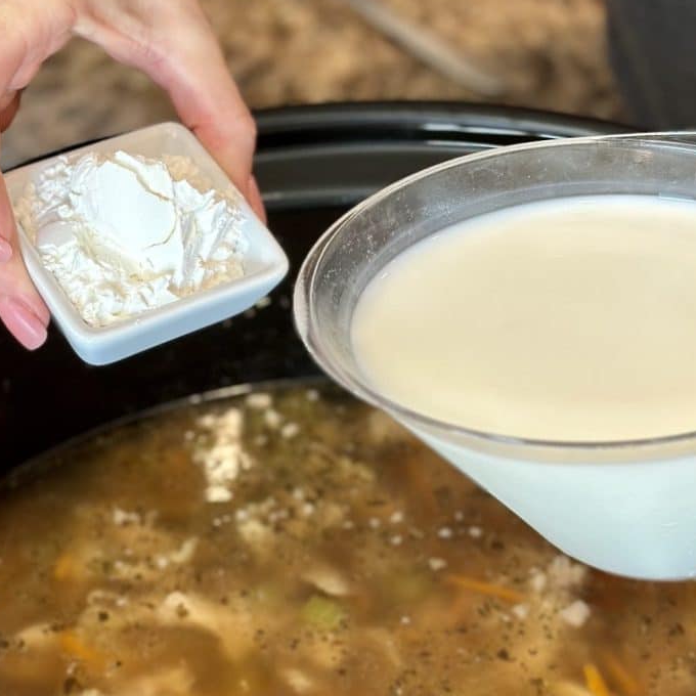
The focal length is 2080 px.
Prompt: I'd like to know the width of the white square dish near (182, 308).
Response: 0.067 meters

Prompt: The white square dish near (182, 308) is how far from the camera?
Response: 0.560 meters

